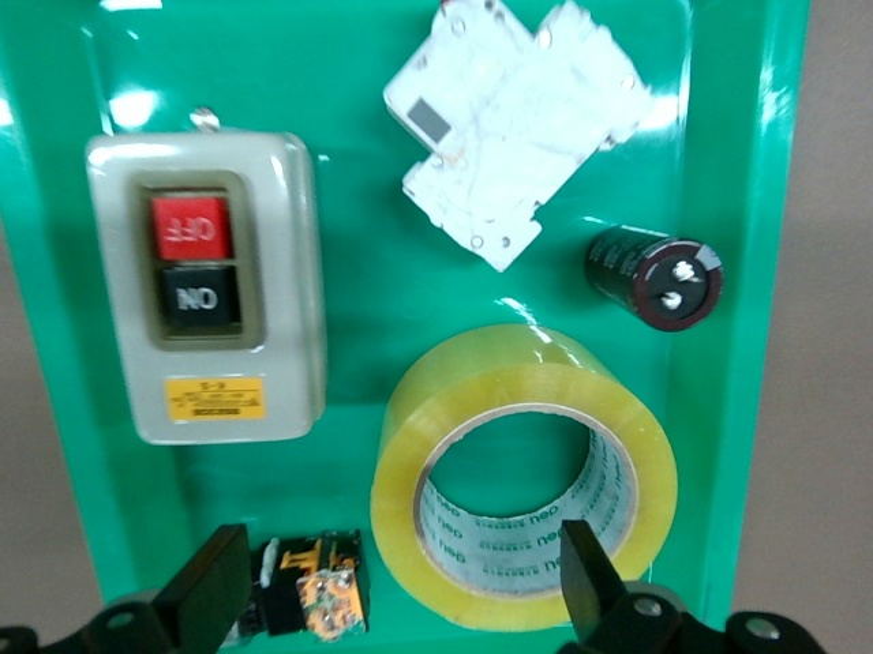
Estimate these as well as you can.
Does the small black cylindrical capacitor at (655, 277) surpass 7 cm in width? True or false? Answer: false
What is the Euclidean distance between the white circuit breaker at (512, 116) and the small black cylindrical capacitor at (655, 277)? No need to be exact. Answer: 7 cm
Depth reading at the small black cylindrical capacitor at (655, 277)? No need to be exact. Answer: 17 cm
